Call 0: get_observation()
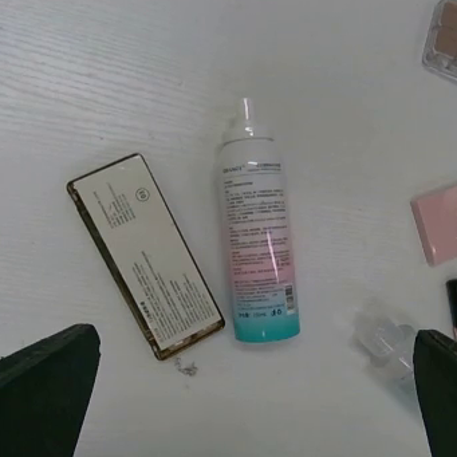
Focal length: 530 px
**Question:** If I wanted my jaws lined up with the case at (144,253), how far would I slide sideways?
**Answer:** 7.8 cm left

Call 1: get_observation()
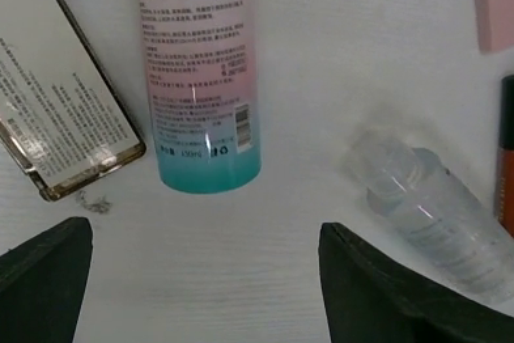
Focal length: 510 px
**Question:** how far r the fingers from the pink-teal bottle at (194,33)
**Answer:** around 7.0 cm

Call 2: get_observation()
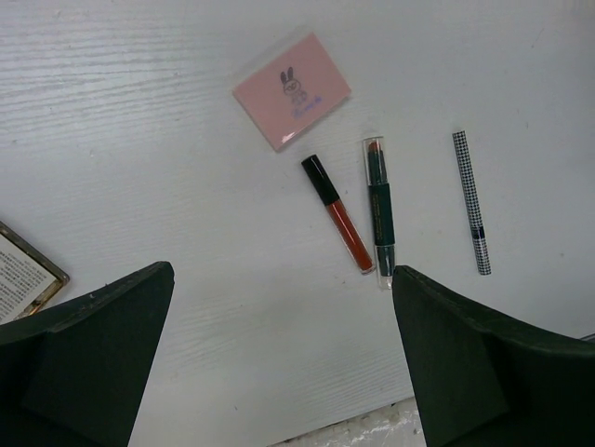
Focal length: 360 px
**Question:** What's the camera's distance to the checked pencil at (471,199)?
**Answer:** around 31.1 cm

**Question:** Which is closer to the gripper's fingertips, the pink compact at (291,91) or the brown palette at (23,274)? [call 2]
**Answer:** the pink compact

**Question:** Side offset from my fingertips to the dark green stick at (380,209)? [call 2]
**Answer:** 7.2 cm right

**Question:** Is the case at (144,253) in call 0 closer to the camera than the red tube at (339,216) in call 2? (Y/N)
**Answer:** N

